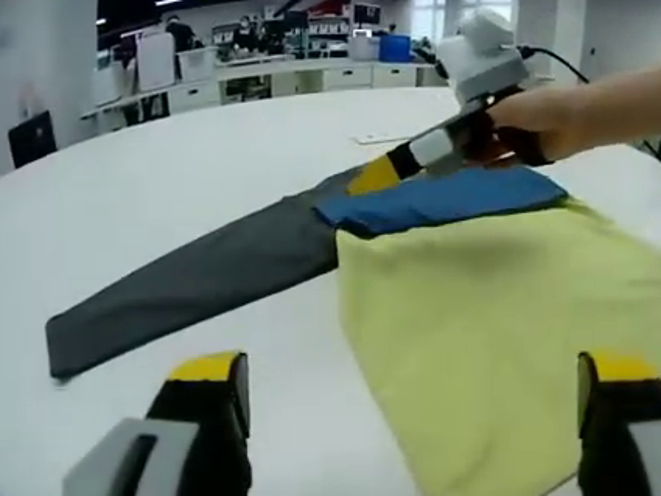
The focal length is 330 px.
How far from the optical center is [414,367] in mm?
201

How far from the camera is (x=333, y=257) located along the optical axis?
307 mm

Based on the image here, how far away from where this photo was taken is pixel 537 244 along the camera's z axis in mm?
289

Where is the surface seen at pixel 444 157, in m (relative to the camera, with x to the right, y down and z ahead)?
(0.090, -0.073, 0.246)

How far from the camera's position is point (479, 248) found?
29.5cm

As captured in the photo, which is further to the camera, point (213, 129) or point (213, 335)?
point (213, 129)

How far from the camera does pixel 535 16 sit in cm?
284.0

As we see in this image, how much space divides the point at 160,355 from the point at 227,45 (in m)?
6.347

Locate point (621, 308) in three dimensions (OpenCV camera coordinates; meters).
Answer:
(0.244, 0.061, 0.197)

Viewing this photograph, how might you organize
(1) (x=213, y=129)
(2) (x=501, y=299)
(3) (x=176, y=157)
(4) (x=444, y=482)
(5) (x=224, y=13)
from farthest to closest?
(5) (x=224, y=13) > (1) (x=213, y=129) > (3) (x=176, y=157) > (2) (x=501, y=299) > (4) (x=444, y=482)

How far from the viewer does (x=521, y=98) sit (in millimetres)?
206

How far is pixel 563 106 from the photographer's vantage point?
18.7 centimetres

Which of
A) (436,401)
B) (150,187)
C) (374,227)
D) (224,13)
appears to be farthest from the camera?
(224,13)

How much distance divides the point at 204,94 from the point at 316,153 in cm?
194.7

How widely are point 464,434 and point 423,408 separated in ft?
0.099

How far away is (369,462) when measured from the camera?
6.05 inches

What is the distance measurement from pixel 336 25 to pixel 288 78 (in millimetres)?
2286

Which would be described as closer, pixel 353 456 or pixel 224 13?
pixel 353 456

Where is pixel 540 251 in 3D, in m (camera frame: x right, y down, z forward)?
(0.208, 0.006, 0.280)

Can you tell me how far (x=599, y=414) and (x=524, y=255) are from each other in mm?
251

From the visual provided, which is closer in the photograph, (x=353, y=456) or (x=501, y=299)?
(x=353, y=456)

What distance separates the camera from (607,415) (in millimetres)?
56

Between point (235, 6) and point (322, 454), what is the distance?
23.323ft
